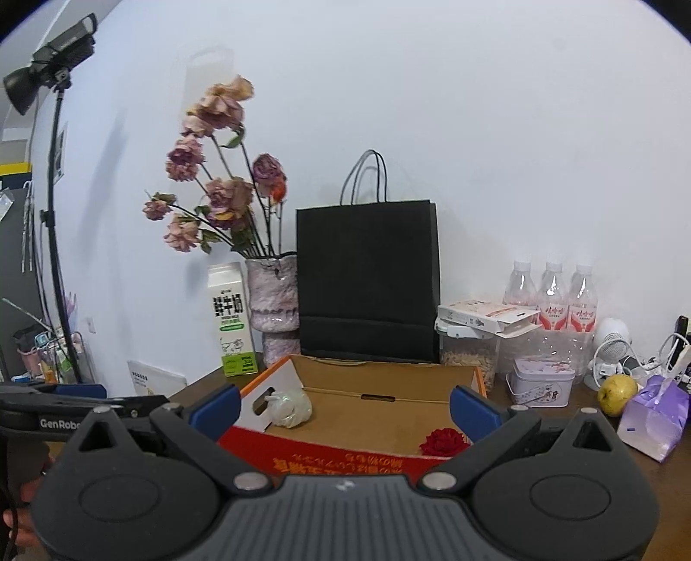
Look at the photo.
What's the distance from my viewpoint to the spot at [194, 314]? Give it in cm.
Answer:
89.2 cm
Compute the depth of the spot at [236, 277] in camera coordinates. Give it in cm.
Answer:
62.0 cm
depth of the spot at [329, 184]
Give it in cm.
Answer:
63.4 cm
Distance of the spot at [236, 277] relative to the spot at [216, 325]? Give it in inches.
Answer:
4.2 in
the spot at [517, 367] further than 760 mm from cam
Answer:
no
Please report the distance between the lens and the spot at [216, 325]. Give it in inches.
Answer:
24.3 in
